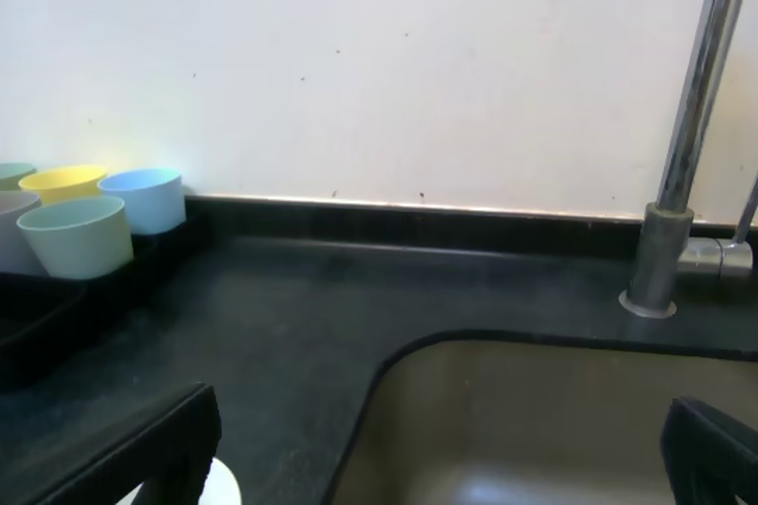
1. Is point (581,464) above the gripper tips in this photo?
No.
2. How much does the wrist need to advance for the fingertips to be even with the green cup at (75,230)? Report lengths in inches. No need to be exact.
Around 10 in forward.
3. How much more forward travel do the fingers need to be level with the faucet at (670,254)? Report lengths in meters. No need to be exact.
0.26 m in the pointing direction.
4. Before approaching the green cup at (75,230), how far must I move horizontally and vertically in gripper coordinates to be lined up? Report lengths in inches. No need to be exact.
It's 12 in to the left and 3 in down in the gripper's frame.
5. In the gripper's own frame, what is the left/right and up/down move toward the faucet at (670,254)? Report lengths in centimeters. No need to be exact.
Aligning the claw with the faucet at (670,254) in gripper coordinates takes 18 cm to the right and 10 cm down.
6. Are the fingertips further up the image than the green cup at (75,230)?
No.
